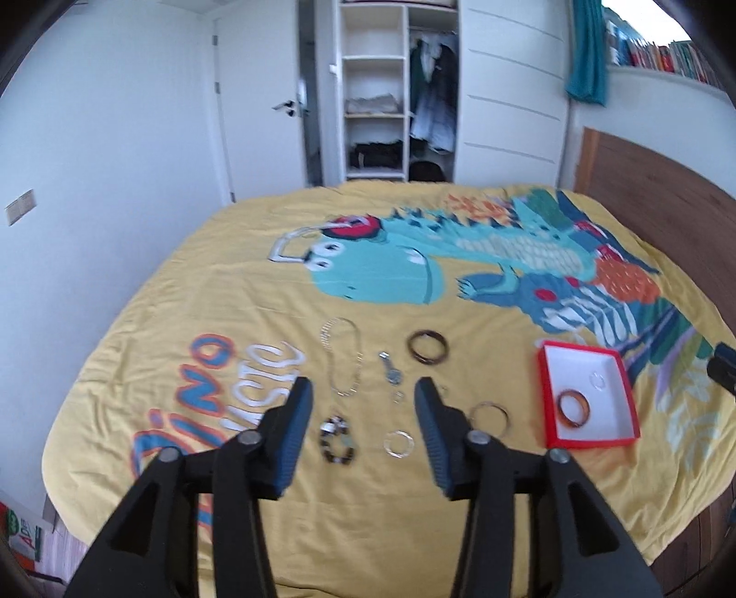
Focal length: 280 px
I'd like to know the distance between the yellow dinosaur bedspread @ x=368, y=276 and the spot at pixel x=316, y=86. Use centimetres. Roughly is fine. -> 179
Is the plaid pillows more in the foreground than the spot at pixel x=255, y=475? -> Not in this picture
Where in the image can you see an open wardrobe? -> x=396, y=92
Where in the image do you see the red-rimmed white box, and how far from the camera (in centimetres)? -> x=548, y=391, 39cm
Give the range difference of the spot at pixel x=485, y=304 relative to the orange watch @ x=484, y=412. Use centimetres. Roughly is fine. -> Can't see any orange watch
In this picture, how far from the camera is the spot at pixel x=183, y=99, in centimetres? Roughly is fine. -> 130
